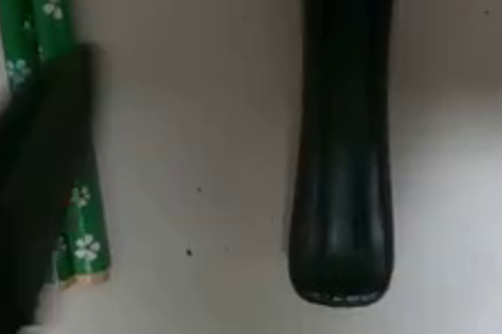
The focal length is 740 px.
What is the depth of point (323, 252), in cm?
15.1
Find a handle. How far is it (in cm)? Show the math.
Position in the image: (339, 249)
Endpoints: (302, 25), (387, 27)
Size in pixels = sqrt((387 - 302)**2 + (27 - 25)**2) = 85 px
True size ~ 1.7 cm
Depth = focal length * true size / size in pixels = 740 * 1.7 / 85 = 14.8 cm
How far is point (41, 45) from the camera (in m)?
0.154
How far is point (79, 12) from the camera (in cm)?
15.8
